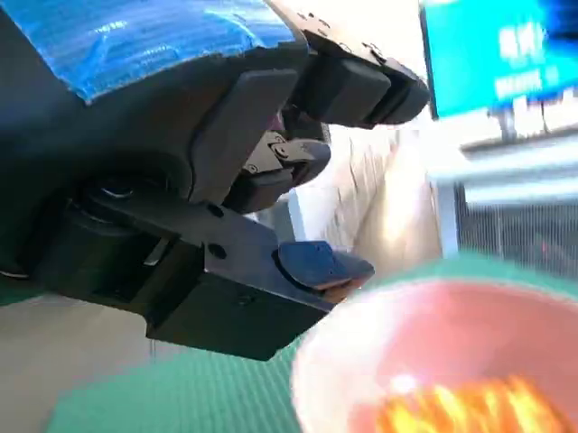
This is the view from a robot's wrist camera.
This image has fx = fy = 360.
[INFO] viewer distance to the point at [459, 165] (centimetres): 98.9
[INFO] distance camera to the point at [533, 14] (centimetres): 97.3
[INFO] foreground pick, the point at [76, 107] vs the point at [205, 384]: point at [76, 107]
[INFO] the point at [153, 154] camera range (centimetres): 6.2
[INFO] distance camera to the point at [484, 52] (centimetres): 100.8
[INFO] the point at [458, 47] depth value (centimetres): 101.0
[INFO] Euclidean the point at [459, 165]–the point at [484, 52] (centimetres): 33.9
